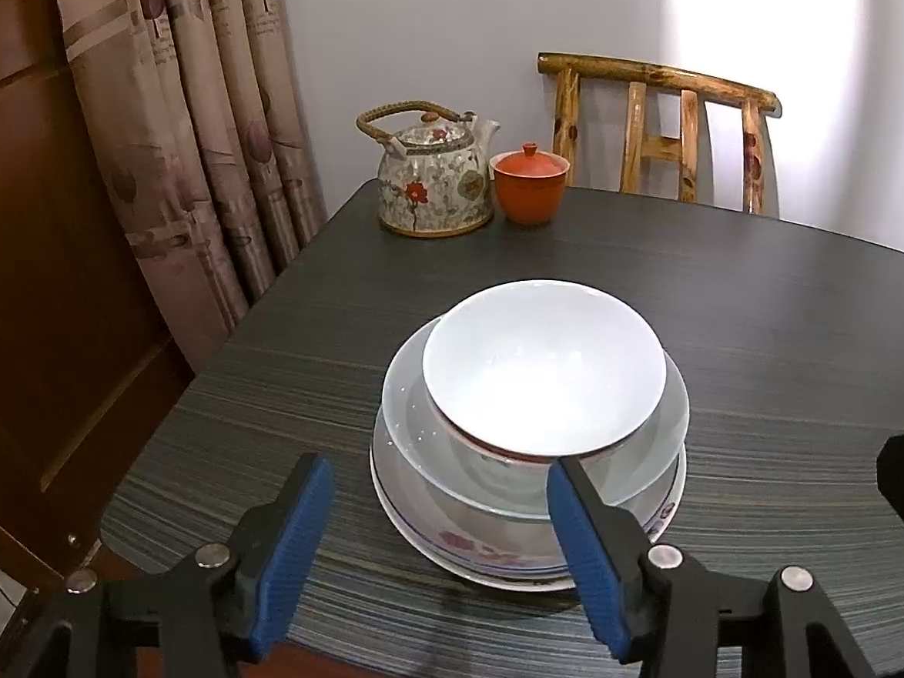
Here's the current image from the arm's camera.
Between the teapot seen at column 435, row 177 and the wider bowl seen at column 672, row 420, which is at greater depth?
the teapot
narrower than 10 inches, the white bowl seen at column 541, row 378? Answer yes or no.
yes
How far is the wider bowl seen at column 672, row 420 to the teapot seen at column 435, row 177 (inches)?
around 14.0 inches
